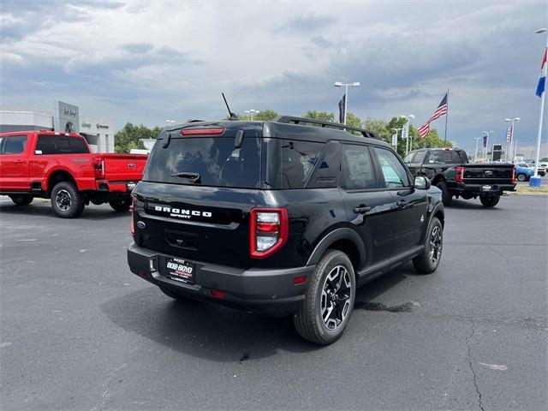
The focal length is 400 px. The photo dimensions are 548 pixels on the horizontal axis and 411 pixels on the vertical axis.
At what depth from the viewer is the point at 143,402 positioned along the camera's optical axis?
102 inches

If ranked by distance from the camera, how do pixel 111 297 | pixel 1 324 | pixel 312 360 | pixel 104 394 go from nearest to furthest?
pixel 104 394
pixel 312 360
pixel 1 324
pixel 111 297

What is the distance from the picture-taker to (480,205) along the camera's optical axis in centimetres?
1433

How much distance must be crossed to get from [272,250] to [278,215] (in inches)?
10.2

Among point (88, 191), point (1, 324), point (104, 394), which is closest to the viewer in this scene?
point (104, 394)

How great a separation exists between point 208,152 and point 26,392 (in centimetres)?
215

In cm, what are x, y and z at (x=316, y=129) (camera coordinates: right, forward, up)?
(38, 352, 67)

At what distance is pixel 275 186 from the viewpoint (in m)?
2.97

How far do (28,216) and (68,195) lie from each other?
1.68 meters

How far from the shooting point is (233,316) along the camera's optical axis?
13.1 ft

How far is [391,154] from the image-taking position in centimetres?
476

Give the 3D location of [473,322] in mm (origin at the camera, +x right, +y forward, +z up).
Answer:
(1963, 3916, -1152)

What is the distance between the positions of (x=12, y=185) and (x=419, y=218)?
10428mm

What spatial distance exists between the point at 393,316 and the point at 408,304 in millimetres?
439

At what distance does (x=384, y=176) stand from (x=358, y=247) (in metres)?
1.09

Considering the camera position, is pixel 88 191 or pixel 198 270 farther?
pixel 88 191

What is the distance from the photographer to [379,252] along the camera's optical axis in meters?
4.09

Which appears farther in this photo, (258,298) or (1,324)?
(1,324)

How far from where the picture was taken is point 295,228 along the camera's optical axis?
2.97m

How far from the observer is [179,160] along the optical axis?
3.55 meters

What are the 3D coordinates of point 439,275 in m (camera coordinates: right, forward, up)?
(2.31, 5.54, -0.97)

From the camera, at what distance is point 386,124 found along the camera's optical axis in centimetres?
7850

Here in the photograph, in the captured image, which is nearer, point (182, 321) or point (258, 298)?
point (258, 298)
